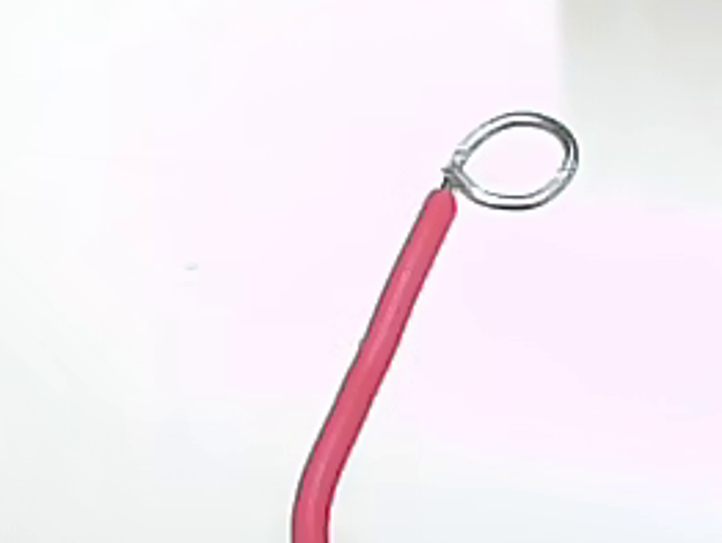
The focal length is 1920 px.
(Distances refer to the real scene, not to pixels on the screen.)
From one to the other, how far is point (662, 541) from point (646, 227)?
5.2cm

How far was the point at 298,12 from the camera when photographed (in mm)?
321

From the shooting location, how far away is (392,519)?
0.27 metres

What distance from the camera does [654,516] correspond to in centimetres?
26.7

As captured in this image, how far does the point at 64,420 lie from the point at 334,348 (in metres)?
0.04

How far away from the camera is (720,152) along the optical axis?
0.30 meters

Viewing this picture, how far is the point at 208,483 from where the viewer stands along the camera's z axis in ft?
0.91

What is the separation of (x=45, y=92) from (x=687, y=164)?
0.11 m

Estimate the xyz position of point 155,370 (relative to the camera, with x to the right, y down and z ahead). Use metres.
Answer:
(-0.031, 0.015, 0.289)

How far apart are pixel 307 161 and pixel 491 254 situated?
35 mm

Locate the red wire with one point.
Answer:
(365, 406)

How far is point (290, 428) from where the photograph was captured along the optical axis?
28.1 centimetres

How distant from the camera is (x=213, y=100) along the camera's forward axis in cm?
31.3

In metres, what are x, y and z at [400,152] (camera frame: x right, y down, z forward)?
(0.006, -0.019, 0.304)

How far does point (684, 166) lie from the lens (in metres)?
0.30
